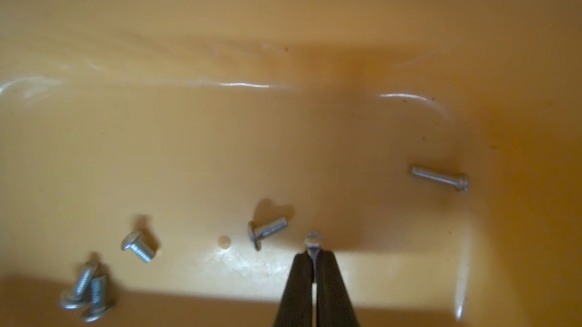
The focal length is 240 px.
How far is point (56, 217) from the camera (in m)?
0.106
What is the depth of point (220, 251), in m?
0.107
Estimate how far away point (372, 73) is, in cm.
9.4
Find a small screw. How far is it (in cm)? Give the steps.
Pixel: (132, 242)
Edges: (125, 237), (155, 252)
Apparent size = sqrt((155 - 125)^2 + (252 - 237)^2) = 34 px
Physical size ≈ 1.5 cm
Depth = focal length * physical size / apparent size = 240 * 1.5 / 34 = 10.6 cm
